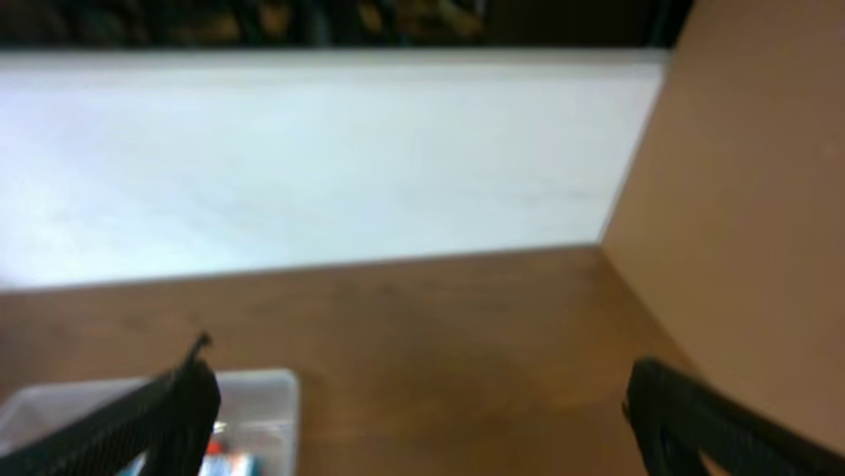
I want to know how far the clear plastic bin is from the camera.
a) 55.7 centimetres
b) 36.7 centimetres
a) 55.7 centimetres

